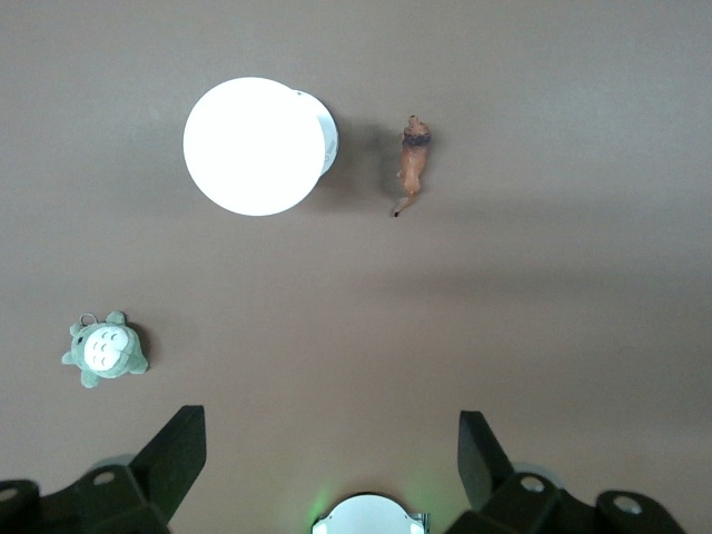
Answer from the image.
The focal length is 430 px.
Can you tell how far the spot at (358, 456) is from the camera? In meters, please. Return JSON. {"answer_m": 0.703}
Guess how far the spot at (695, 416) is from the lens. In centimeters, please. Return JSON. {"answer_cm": 68.7}
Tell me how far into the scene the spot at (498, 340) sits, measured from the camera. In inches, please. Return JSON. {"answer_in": 25.6}
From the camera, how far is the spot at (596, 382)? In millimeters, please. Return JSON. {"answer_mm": 671}
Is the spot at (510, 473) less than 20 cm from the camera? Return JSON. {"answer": true}
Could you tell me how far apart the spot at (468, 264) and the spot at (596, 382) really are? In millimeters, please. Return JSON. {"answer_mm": 287}
